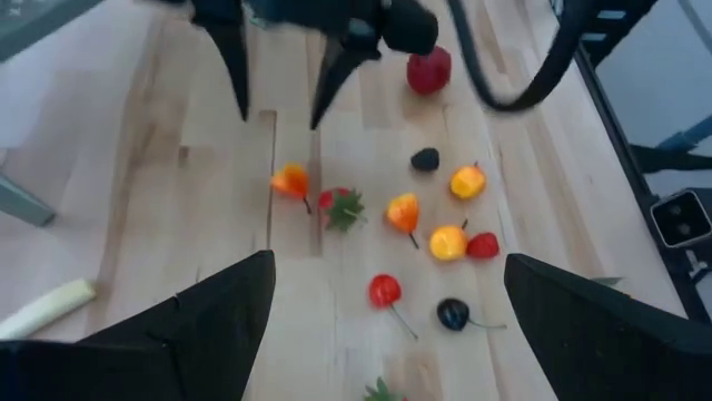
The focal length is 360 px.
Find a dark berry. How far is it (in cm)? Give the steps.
Location: (424, 159)
Edges: (409, 159), (438, 159)
Apparent size = 438 − 409 = 29 px
True size ≈ 2.7 cm
Distance from the camera = focal length × true size ÷ apparent size = 360 × 2.7 ÷ 29 = 33.5 cm
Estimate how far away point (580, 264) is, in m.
0.32
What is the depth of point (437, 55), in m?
0.36
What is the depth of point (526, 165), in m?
0.37
